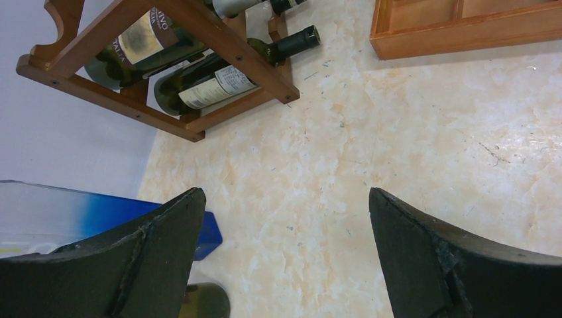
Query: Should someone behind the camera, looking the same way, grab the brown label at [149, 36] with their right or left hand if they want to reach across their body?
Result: Right.
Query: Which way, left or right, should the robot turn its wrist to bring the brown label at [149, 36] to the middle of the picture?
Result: Left.
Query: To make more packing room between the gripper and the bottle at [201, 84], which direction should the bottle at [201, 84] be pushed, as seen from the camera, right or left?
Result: Left.
